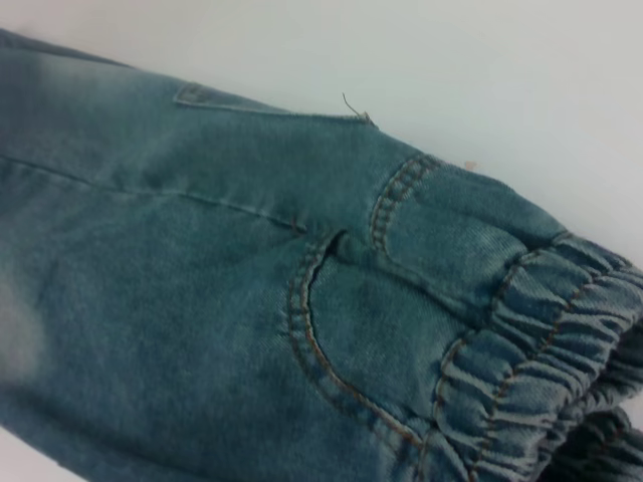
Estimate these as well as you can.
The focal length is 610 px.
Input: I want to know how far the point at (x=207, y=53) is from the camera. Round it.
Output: It's about 0.38 meters away.
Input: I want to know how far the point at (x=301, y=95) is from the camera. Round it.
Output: It's about 0.34 meters away.
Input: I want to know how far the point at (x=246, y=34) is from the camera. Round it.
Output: It's about 0.37 meters away.
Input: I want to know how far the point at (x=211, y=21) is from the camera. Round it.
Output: It's about 0.39 meters away.
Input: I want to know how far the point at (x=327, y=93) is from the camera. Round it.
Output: It's about 0.33 meters away.
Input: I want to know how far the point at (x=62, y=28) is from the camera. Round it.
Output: It's about 0.44 meters away.
